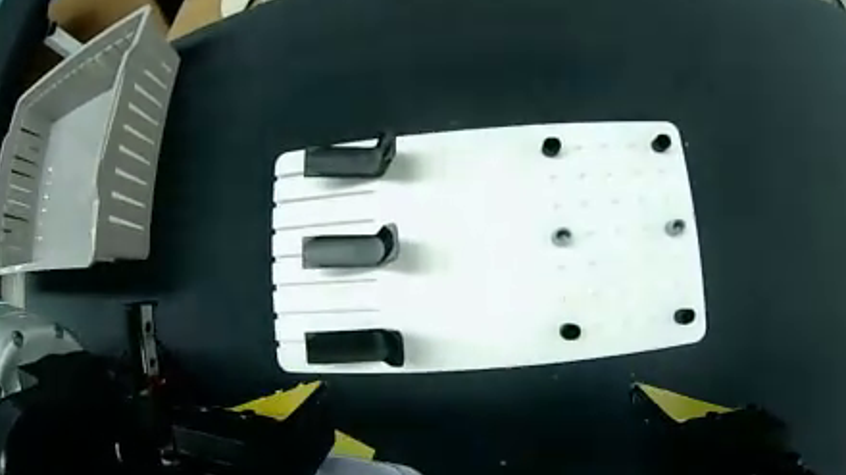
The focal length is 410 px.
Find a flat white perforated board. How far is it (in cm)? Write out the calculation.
Position in the image: (495, 239)
Endpoints: (475, 128), (493, 368)
Size in the image = √((493 - 475)² + (368 - 128)²) = 241 px
True size ≈ 16.0 cm
Distance = focal length × true size / size in the image = 410 × 16.0 / 241 = 27.2 cm
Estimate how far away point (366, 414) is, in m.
0.254
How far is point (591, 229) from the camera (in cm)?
25.9
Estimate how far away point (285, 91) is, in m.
0.293
